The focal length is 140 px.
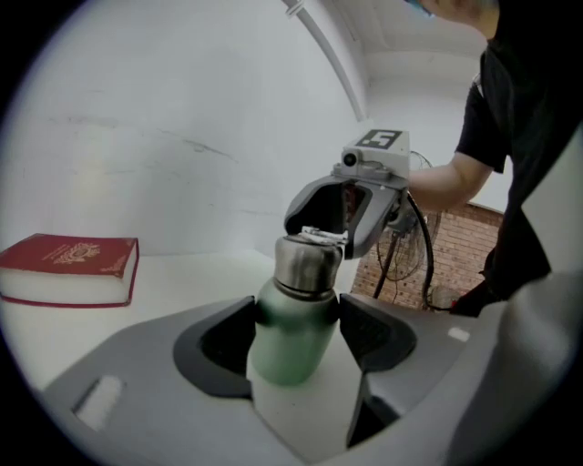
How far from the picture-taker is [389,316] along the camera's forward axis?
0.065 meters

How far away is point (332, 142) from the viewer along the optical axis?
821 mm

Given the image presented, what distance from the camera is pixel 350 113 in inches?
39.71

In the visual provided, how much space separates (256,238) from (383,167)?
0.451 metres

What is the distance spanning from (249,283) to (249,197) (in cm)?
28.2

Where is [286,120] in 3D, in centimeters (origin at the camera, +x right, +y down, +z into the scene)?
(-2.5, -46.0, 47.6)

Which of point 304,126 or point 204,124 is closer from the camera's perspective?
point 204,124

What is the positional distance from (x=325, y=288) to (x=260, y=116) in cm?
54.3

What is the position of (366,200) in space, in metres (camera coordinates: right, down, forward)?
(0.073, -0.031, 0.124)

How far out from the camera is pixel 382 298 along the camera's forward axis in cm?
121.1

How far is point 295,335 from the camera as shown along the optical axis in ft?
0.299

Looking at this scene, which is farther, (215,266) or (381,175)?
(215,266)

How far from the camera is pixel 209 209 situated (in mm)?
344

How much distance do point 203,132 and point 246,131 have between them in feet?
0.457

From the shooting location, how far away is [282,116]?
1.500 ft

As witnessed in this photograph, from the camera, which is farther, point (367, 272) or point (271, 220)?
point (367, 272)

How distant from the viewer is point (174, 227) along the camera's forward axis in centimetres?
27.8

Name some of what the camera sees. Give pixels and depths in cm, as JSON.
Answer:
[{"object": "green metal bottle", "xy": [290, 342], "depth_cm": 9.2}]
